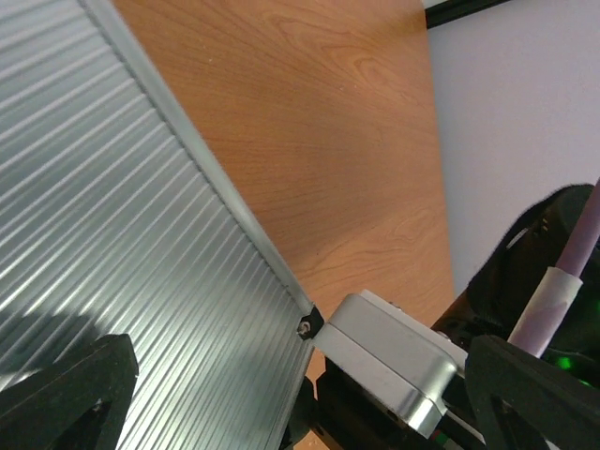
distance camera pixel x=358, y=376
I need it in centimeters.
11.5 centimeters.
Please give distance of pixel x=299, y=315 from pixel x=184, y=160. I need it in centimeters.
Somewhere around 9.3 centimeters.
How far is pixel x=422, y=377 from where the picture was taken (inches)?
The camera is 4.1 inches from pixel x=422, y=377.
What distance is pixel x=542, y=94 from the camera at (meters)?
0.644 meters from the camera.
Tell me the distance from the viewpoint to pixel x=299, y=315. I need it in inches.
7.0 inches, roughly.
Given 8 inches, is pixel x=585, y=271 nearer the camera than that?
Yes
